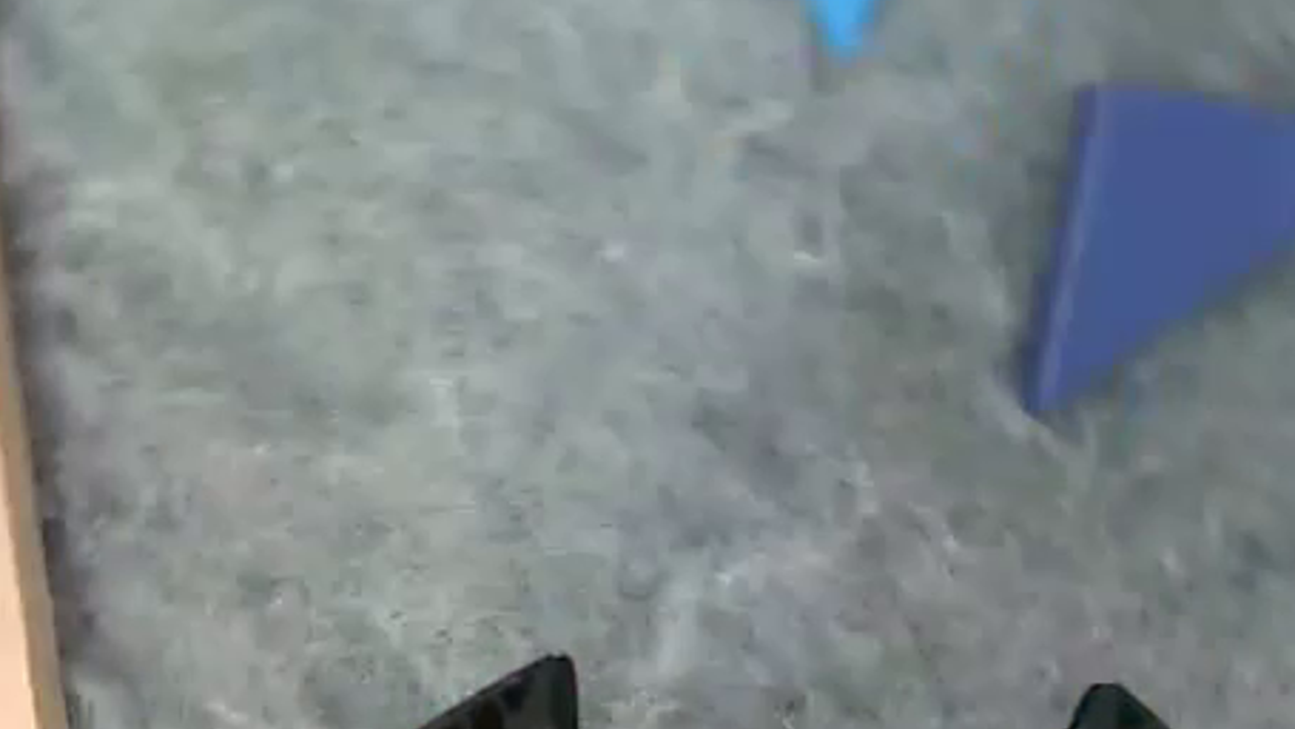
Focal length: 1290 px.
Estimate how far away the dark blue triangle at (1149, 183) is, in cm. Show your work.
Physical size ~ 3.5 cm
Edges: (1085, 91), (1225, 292)
Size in pixels = sqrt((1225 - 1085)**2 + (292 - 91)**2) = 245 px
Depth = focal length * physical size / size in pixels = 1290 * 3.5 / 245 = 18.4 cm
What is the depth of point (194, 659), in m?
0.192
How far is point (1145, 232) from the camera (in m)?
0.186
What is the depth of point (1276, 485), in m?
0.198
